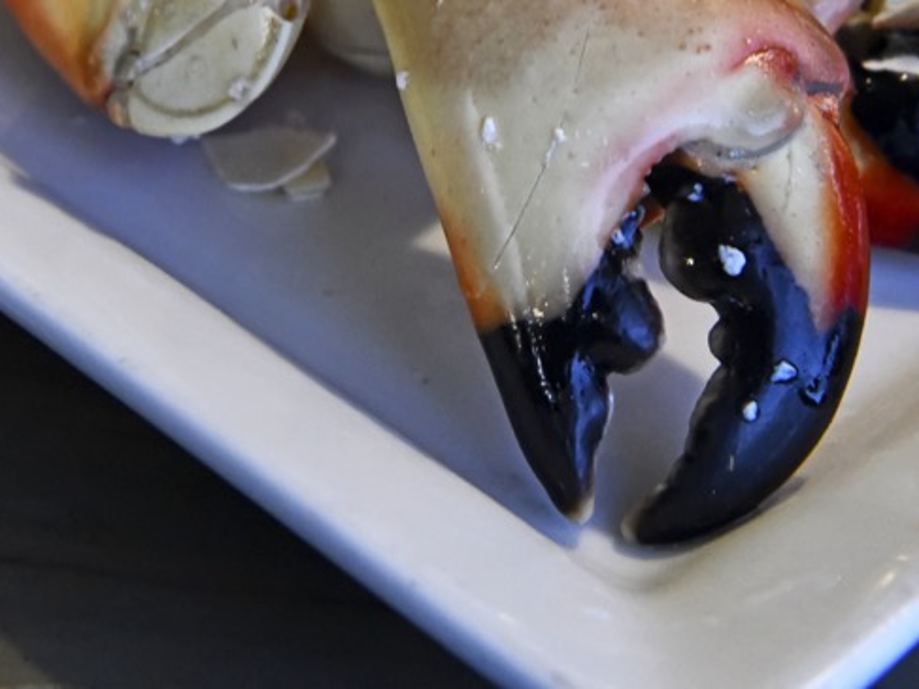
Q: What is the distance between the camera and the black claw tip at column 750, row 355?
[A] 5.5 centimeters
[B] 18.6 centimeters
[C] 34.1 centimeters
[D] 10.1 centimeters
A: C
